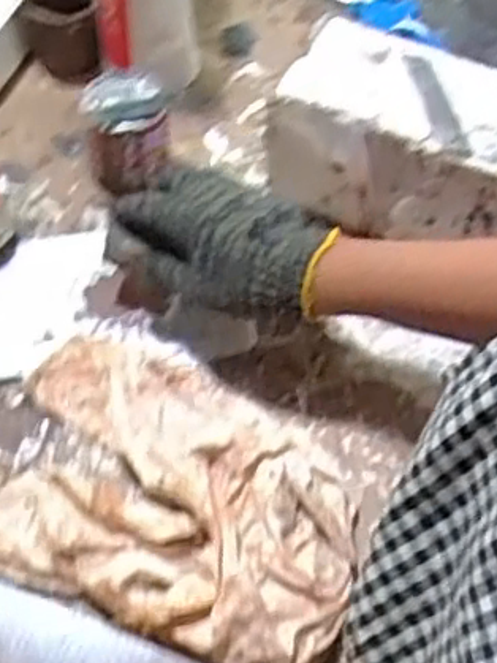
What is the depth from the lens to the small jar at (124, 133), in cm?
73.7
